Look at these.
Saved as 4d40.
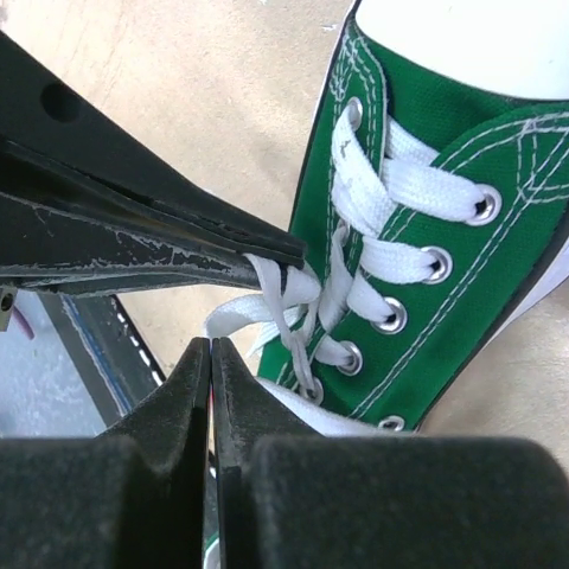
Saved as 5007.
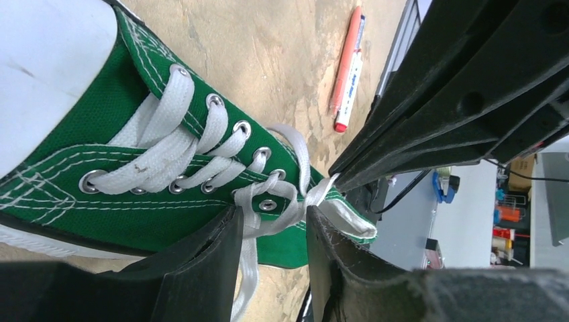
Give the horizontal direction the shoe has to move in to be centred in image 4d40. left
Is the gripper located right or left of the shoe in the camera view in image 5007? right
